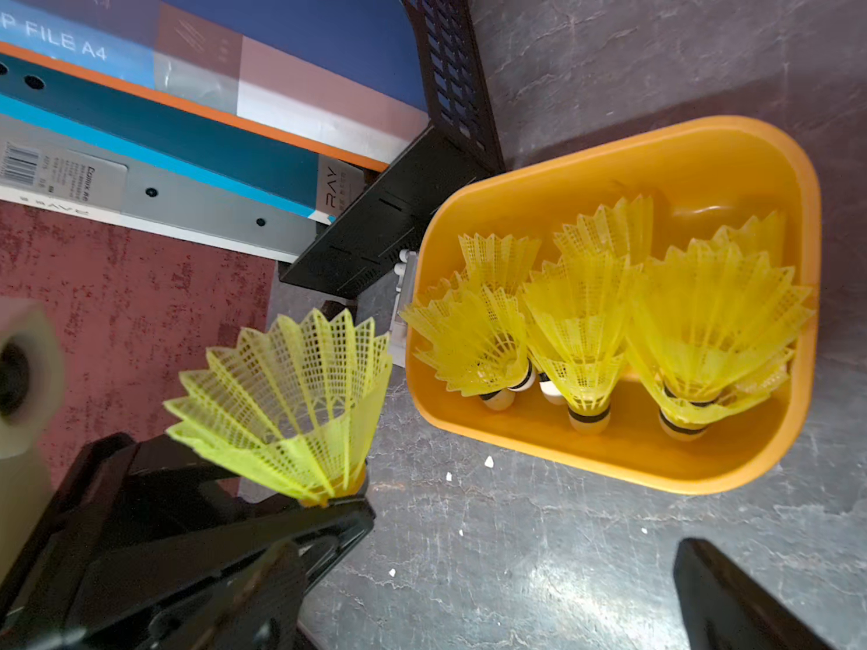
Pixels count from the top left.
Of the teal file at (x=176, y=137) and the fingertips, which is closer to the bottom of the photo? the fingertips
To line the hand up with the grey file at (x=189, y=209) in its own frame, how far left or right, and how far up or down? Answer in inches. 11.1 inches left / 1.1 inches up
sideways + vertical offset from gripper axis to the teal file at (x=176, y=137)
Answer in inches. 9.2 inches left / 3.3 inches up
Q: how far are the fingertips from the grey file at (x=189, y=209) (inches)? 16.6 inches
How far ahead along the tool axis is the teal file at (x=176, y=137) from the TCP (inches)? 10.3 inches
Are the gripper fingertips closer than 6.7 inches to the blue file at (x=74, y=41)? no
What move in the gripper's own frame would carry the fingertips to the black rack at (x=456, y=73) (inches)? 1.2 inches left / 5.2 inches up / 13.8 inches forward
